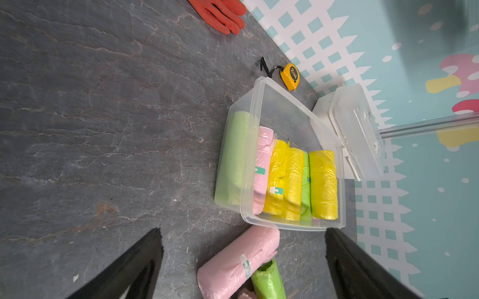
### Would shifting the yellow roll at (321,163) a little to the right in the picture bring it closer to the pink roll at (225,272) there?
no

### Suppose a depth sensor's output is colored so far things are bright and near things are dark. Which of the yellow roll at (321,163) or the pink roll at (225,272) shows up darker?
the pink roll

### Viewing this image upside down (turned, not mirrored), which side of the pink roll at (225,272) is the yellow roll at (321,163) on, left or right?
left

